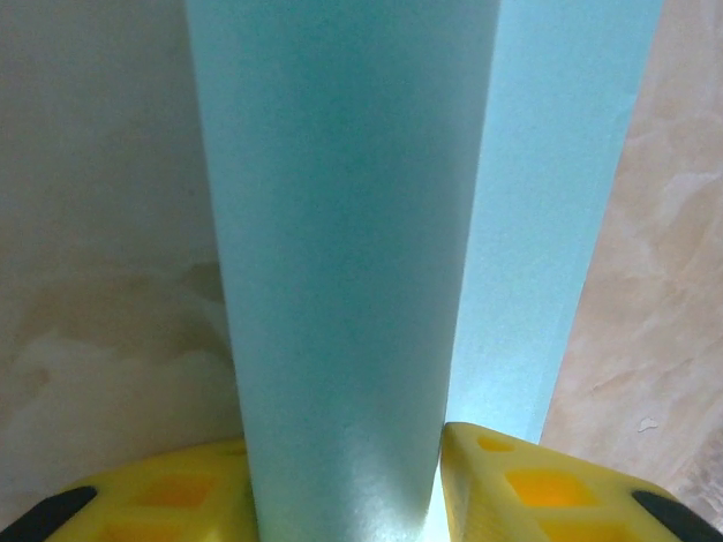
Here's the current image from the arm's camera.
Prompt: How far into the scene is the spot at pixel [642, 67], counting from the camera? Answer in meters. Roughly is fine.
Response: approx. 0.09 meters

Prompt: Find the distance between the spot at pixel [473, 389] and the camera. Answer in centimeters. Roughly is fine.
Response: approx. 10 centimeters

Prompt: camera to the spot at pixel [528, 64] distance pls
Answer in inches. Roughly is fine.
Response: approx. 3 inches

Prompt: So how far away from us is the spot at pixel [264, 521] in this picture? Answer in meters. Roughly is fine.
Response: approx. 0.07 meters

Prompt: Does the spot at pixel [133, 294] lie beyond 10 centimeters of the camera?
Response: no

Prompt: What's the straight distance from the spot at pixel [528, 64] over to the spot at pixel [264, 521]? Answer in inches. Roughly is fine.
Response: approx. 3 inches

